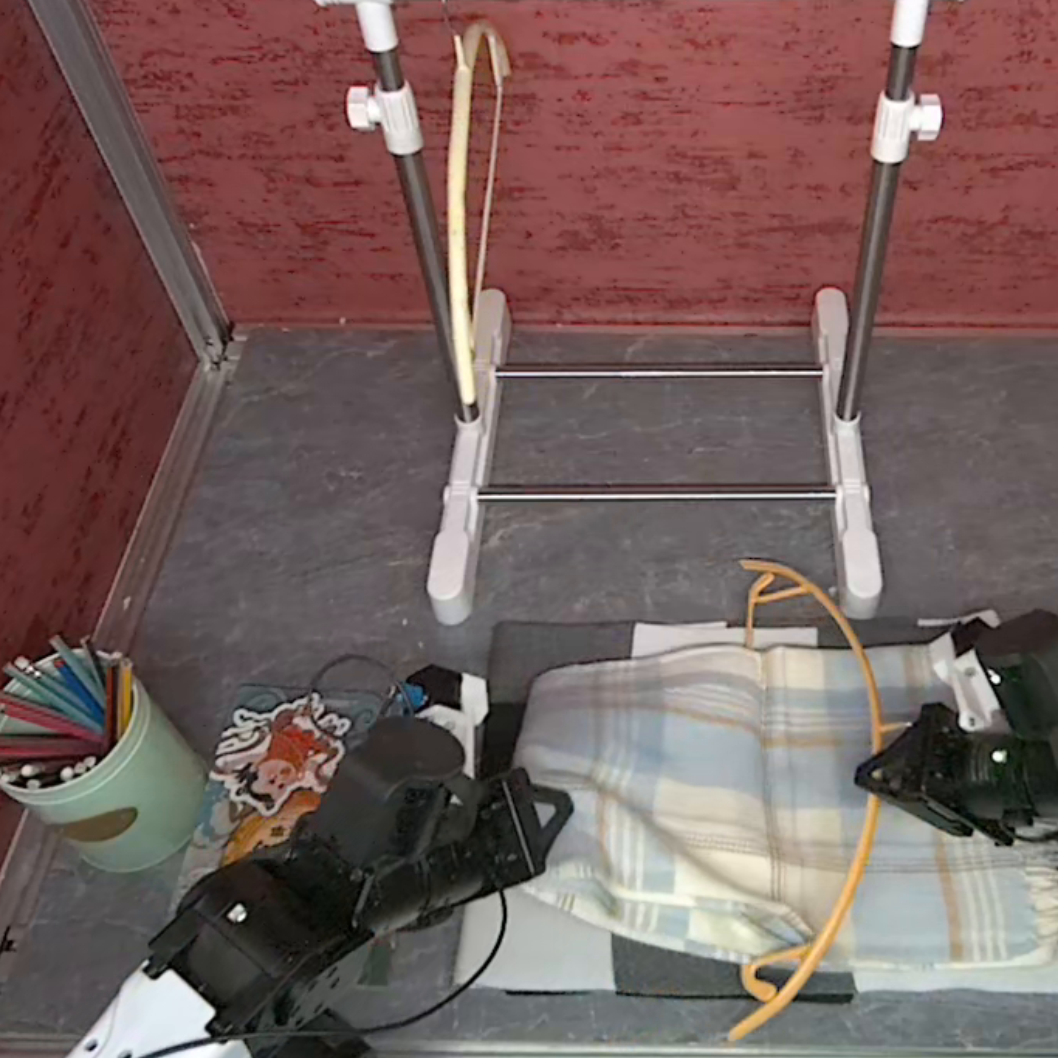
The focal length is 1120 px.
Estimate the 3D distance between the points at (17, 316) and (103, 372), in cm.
13.0
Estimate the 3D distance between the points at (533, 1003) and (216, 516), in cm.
55.2
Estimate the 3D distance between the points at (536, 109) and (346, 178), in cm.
21.5
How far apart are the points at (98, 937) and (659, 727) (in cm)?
44.2
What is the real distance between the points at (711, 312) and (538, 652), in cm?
45.7
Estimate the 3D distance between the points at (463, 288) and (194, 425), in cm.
60.6
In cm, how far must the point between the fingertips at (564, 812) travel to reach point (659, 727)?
11.3
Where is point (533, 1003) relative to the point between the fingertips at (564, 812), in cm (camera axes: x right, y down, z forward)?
-2.4, 14.2, 1.5
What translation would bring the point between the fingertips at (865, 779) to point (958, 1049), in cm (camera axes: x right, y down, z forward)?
6.0, 18.0, -3.8
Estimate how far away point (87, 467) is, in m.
1.035
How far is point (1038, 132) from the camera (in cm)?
107.3
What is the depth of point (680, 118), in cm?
105.7
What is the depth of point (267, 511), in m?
1.082
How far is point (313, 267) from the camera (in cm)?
120.8
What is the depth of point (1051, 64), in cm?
101.6
